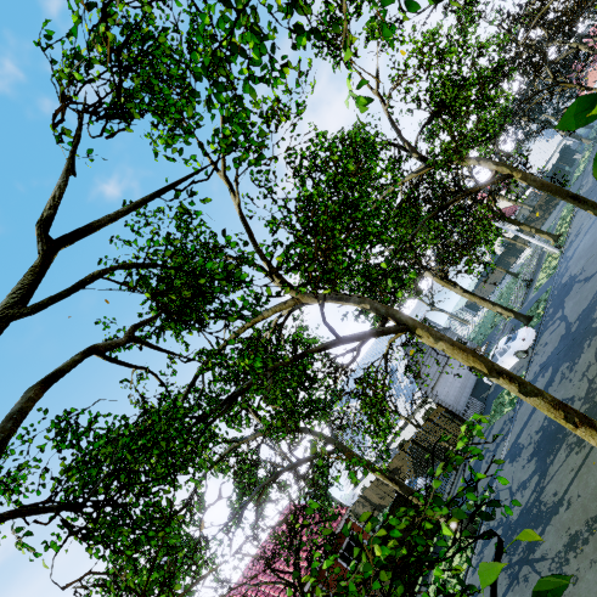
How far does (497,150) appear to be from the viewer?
2243 cm

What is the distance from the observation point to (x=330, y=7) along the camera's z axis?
14.4ft

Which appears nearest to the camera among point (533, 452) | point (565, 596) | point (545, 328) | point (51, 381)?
point (51, 381)

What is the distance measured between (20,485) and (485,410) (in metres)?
24.6

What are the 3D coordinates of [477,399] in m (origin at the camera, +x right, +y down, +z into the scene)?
(12.02, 6.97, 26.81)

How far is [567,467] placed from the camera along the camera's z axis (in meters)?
12.5

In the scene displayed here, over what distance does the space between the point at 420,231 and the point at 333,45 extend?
917cm

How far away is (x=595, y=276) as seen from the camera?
2166 cm

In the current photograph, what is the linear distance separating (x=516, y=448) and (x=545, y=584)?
19.3m

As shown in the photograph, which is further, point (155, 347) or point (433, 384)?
point (433, 384)

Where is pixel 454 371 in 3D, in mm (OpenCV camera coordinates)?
(11587, 5628, 29759)

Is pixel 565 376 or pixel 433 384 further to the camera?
pixel 433 384

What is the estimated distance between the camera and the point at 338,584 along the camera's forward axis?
10.4 ft

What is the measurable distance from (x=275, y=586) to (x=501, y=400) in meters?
16.9

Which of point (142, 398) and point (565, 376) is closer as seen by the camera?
point (142, 398)

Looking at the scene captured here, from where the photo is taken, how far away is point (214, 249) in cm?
1263

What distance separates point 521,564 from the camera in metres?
11.4

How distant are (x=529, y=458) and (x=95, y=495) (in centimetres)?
1570

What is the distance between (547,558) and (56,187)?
46.3ft

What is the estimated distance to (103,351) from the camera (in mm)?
7427

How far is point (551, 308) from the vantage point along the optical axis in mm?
25781

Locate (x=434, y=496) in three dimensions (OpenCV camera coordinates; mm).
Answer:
(1266, 1873, 3612)

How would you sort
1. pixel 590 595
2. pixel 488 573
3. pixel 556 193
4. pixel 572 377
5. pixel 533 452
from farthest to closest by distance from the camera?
pixel 556 193 > pixel 572 377 > pixel 533 452 > pixel 590 595 > pixel 488 573
